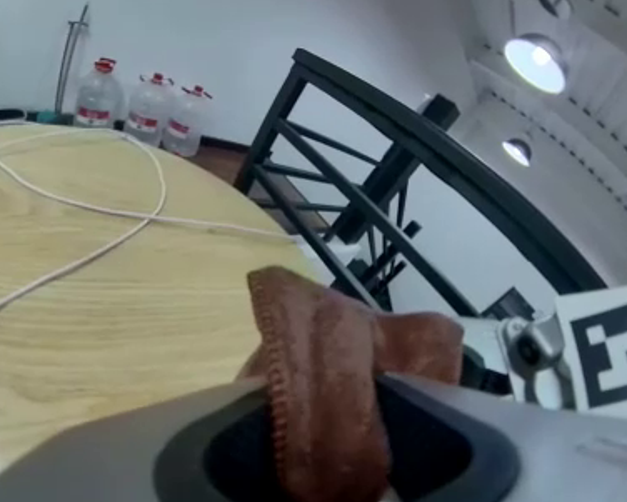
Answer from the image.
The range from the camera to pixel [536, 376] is 10.8 centimetres.
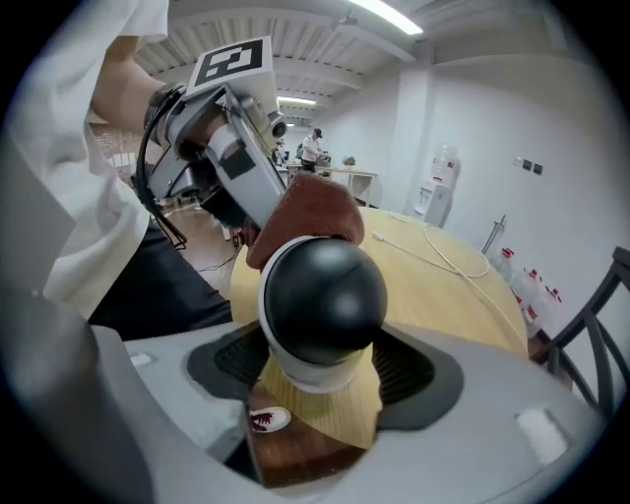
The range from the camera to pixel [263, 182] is 8.7 centimetres.
